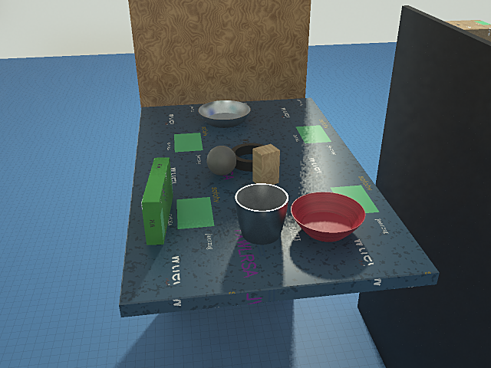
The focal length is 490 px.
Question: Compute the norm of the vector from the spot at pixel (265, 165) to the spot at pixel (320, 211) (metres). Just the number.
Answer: 0.159

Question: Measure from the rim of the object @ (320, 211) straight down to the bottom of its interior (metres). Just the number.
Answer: 0.033

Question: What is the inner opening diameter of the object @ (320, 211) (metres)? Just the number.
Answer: 0.134

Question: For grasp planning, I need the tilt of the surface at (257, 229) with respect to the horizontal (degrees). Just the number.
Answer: 81

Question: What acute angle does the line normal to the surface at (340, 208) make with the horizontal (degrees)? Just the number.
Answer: 36

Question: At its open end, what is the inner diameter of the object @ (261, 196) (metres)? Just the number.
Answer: 0.090

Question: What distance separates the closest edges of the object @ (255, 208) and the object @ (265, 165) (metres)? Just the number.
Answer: 0.115

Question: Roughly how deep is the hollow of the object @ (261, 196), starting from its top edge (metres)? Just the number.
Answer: 0.076

